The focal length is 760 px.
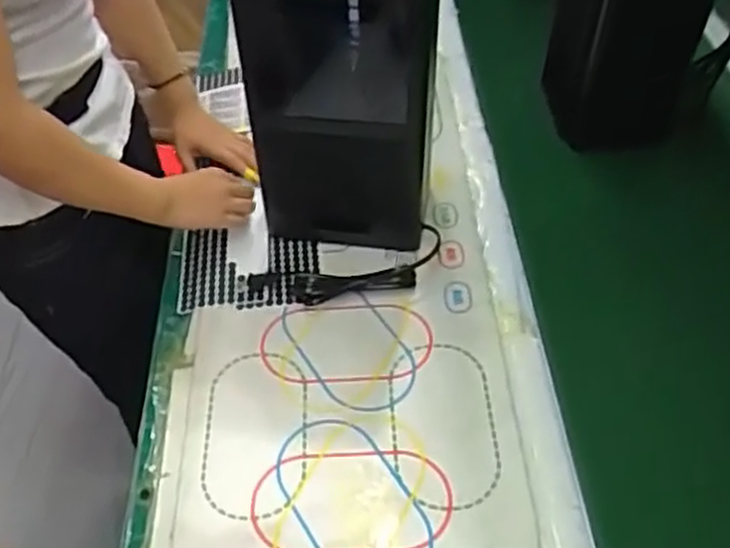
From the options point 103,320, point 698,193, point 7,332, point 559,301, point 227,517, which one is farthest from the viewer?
point 7,332

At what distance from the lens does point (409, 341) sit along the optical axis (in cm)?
85.3

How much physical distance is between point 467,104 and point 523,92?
0.371ft

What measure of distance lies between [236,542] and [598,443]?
71.1 cm

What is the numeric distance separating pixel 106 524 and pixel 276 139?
41.37 inches

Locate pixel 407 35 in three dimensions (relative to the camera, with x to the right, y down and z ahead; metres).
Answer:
(0.058, -0.328, 1.050)

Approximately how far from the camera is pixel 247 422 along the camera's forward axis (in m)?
0.80

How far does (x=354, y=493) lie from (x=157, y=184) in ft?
1.35

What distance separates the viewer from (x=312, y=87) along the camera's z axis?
3.906 feet

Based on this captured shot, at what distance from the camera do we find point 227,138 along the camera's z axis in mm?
1087

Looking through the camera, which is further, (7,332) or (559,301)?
(7,332)

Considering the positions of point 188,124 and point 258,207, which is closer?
point 258,207

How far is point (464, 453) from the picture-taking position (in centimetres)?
75.4

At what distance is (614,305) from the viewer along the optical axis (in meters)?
1.18

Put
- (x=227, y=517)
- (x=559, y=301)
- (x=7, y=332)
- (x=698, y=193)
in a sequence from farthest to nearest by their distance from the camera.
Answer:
(x=7, y=332), (x=559, y=301), (x=698, y=193), (x=227, y=517)

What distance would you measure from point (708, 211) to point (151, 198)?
768mm

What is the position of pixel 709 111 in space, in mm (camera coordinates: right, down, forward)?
(457, -215, 1021)

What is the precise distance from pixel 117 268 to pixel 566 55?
73.1 cm

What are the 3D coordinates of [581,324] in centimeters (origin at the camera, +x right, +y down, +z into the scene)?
(34.2, 7.9, 121.2)

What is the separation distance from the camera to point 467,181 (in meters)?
1.00

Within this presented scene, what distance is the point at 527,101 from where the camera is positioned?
115.8 cm

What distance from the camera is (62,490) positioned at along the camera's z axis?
1.56 m

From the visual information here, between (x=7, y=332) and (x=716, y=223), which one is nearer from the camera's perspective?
(x=716, y=223)
